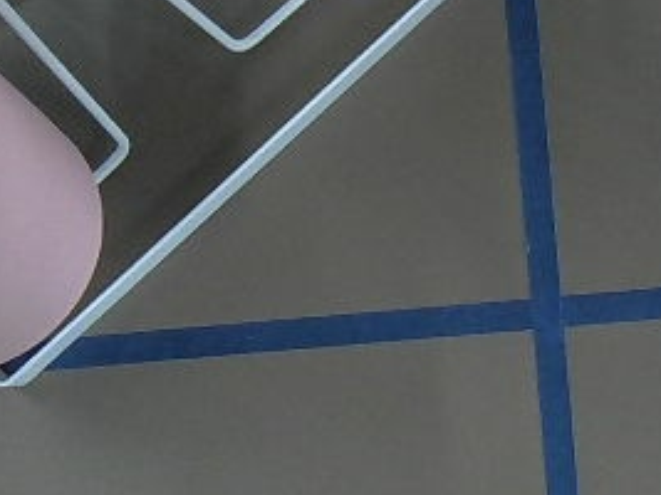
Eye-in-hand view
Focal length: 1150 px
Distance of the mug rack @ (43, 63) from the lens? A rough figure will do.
Looks like 39 cm.
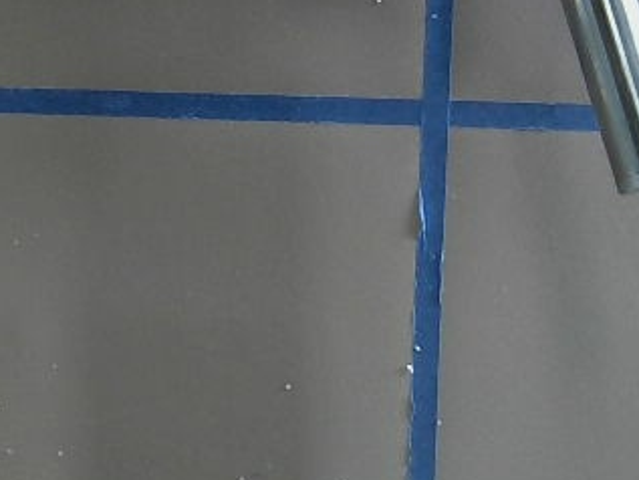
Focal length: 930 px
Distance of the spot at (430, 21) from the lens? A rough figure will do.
Looks like 34 cm.
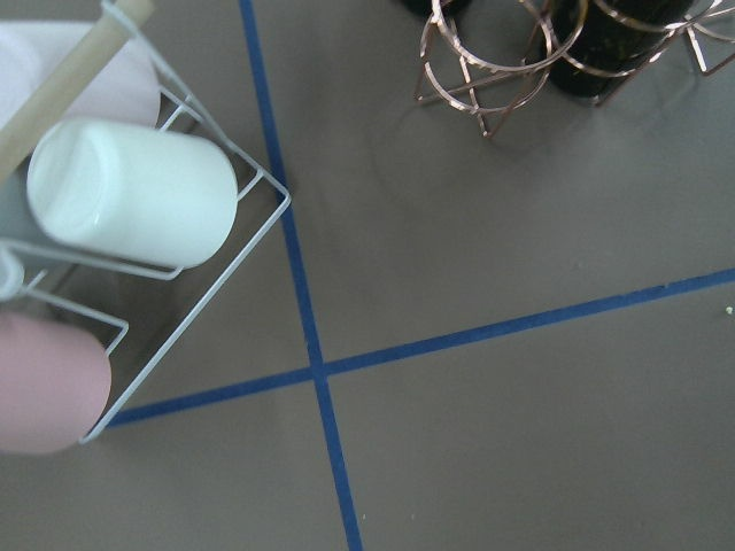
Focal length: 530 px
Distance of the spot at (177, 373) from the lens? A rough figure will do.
Looks like 39 cm.
